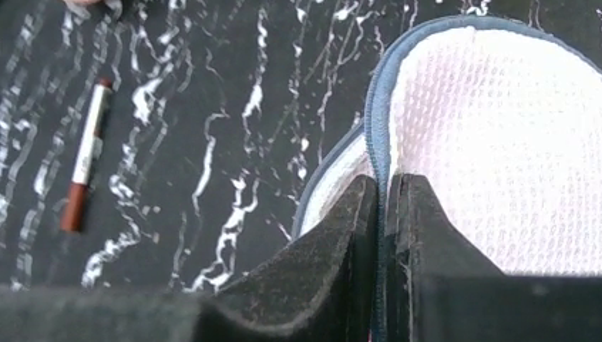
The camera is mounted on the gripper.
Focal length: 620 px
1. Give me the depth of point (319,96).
Approx. 0.474 m
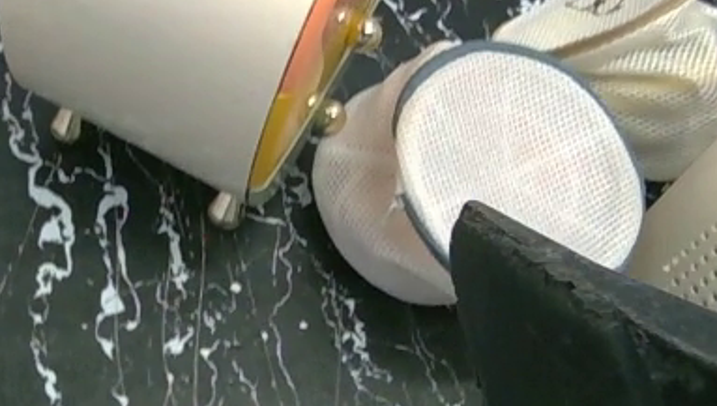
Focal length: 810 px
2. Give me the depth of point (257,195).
Approx. 0.471 m
